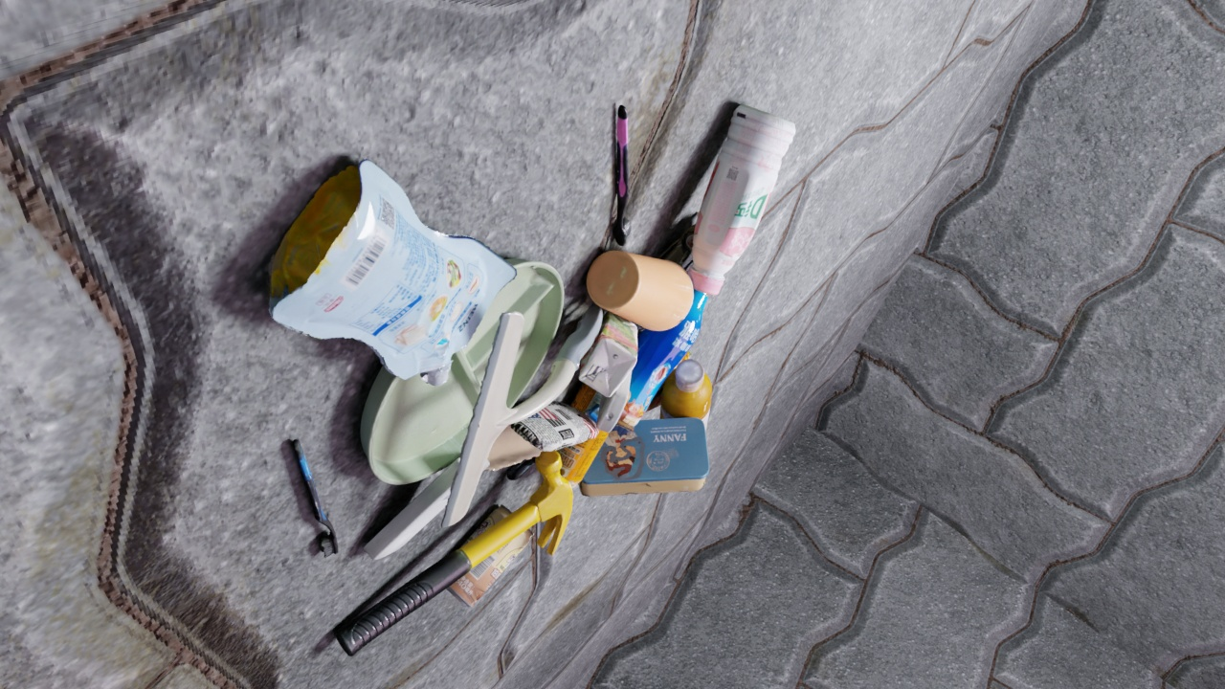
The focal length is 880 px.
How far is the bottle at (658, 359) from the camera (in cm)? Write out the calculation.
Edge pixels: (708, 296), (618, 421)
True span ≈ 19.2 cm
Span in pixels = √((708 − 618)² + (421 − 296)²) = 154 px
Distance = focal length × true span / span in pixels = 880 × 19.2 / 154 = 109.7 cm
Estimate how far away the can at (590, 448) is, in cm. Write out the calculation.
Edge pixels: (625, 381), (575, 484)
True span ≈ 14.0 cm
Span in pixels = √((625 − 575)² + (484 − 381)²) = 114 px
Distance = focal length × true span / span in pixels = 880 × 14.0 / 114 = 108.1 cm
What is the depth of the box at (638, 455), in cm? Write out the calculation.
Edge pixels: (583, 477), (708, 470)
True span ≈ 16.4 cm
Span in pixels = √((708 − 583)² + (477 − 470)²) = 125 px
Distance = focal length × true span / span in pixels = 880 × 16.4 / 125 = 115.5 cm
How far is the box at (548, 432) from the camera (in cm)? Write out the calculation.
Edge pixels: (488, 459), (595, 425)
True span ≈ 11.7 cm
Span in pixels = √((595 − 488)² + (459 − 425)²) = 112 px
Distance = focal length × true span / span in pixels = 880 × 11.7 / 112 = 91.9 cm
